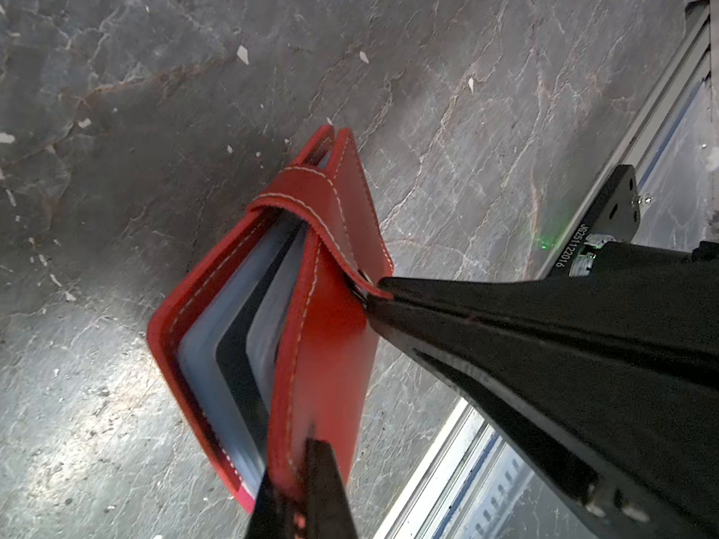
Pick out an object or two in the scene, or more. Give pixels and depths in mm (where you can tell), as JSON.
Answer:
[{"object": "credit cards", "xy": [236, 364]}, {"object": "red card holder", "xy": [324, 350]}, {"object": "aluminium rail", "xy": [460, 462], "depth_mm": 300}]

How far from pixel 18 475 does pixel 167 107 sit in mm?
123

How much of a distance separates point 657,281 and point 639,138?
383 mm

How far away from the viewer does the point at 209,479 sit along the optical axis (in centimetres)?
16.6

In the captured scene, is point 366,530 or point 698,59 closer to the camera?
point 366,530

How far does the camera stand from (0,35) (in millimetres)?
92

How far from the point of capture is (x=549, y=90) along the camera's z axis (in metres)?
0.283

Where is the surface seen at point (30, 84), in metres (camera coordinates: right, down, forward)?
(-0.095, -0.050, 0.099)

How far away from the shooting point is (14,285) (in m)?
0.106

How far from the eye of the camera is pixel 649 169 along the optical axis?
0.421 metres

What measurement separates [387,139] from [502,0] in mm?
113

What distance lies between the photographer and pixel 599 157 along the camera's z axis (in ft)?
1.161

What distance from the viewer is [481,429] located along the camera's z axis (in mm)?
311

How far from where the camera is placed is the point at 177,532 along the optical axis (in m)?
0.161

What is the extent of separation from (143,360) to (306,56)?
0.128 m

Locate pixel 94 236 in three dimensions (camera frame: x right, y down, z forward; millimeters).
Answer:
(-87, -10, 118)

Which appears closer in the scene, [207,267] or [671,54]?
[207,267]

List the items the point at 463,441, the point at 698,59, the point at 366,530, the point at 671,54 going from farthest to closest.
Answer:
the point at 698,59, the point at 671,54, the point at 463,441, the point at 366,530
